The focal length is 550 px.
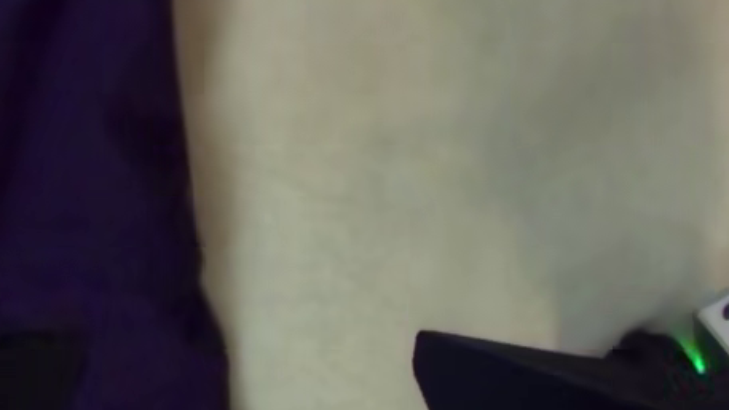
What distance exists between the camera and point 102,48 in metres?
0.145

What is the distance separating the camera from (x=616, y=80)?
0.161 metres

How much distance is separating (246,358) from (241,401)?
0.073 feet

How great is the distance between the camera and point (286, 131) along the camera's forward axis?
0.532ft

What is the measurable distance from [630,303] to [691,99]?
0.257ft

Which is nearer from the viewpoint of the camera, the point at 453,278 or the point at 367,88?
the point at 367,88

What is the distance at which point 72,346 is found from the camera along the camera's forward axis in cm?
8.9

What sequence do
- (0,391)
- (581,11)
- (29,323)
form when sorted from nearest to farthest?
(0,391) < (581,11) < (29,323)

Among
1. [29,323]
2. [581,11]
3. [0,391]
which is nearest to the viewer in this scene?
[0,391]

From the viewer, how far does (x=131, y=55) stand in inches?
5.76

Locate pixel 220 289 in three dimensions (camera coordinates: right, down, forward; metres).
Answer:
(-0.048, 0.029, 0.181)

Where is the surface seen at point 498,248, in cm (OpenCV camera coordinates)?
(4.5, 1.4, 18.0)

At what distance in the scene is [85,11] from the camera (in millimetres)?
141

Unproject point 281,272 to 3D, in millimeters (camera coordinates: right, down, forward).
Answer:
(-27, 22, 179)

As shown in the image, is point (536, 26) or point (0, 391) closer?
point (0, 391)

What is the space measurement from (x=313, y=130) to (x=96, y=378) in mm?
127

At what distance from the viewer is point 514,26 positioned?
154 millimetres

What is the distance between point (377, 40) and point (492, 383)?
0.105 metres

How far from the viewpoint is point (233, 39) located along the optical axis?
15.1cm

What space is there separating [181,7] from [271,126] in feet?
0.148

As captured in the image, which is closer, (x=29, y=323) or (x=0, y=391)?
(x=0, y=391)

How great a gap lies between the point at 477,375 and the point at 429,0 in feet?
0.351

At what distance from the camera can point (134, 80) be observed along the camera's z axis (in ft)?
0.490
